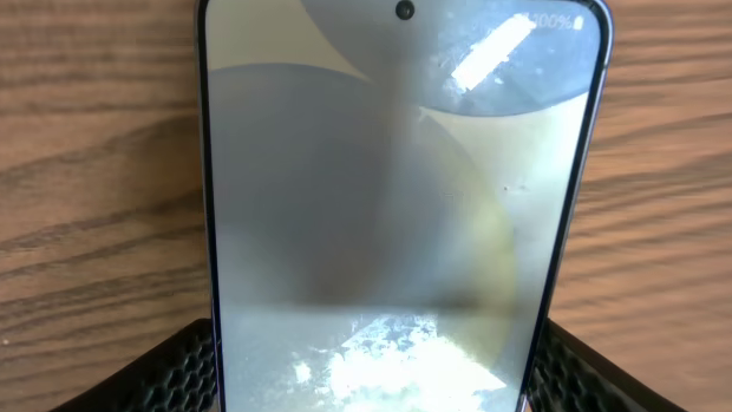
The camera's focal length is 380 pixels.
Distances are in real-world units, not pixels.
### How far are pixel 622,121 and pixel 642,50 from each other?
Around 1.8 centimeters.

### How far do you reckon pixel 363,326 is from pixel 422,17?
Around 6.3 centimeters.

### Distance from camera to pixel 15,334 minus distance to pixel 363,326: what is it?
Around 3.2 centimeters.

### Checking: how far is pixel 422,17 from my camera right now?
Around 6.6 centimeters.

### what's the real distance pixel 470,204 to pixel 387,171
Around 1.8 centimeters.

